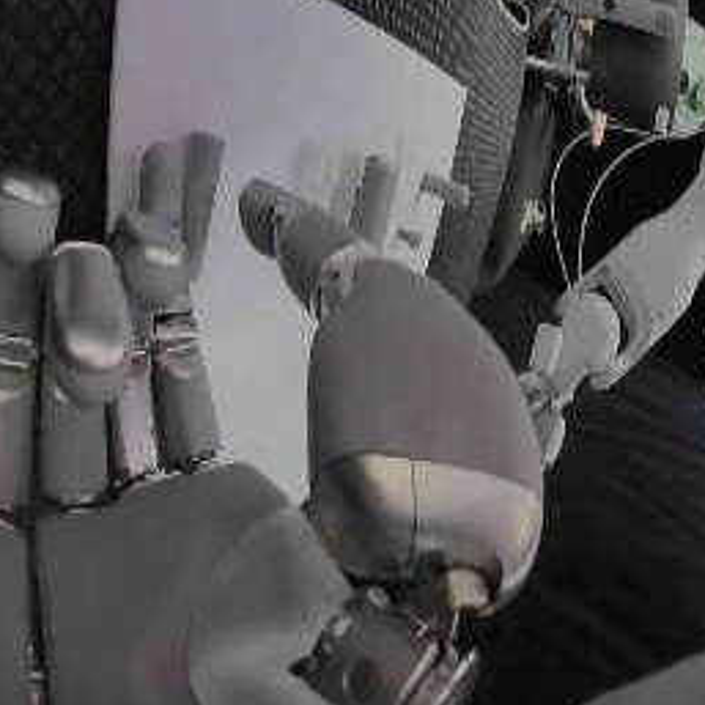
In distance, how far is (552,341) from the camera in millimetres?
441

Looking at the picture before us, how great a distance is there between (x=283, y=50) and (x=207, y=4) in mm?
48

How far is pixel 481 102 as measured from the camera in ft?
1.419

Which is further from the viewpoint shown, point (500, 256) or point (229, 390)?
point (500, 256)

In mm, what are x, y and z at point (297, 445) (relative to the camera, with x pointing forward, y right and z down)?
(339, -48, 69)

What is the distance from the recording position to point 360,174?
0.728 ft

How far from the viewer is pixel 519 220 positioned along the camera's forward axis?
147.2cm

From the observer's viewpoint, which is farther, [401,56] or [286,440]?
[286,440]

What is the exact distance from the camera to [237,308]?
19.7cm

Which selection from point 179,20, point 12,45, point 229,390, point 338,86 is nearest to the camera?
point 12,45

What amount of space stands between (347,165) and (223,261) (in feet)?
0.290

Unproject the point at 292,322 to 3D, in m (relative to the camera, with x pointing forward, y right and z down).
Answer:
(0.248, -0.040, -0.016)

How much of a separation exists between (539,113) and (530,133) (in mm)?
103

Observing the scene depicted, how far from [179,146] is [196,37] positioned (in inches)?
1.45

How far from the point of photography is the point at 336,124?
20.0 cm

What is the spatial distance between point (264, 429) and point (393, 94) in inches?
8.69

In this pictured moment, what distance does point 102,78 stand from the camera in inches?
3.56

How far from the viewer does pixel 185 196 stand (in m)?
0.123

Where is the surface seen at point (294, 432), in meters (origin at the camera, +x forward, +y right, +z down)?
(0.324, -0.048, 0.056)

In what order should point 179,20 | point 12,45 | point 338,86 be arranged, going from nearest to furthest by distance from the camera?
1. point 12,45
2. point 179,20
3. point 338,86

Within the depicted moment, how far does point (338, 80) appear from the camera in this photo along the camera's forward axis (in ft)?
0.619

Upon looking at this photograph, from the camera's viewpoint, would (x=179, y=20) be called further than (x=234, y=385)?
No

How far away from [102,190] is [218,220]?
58 millimetres
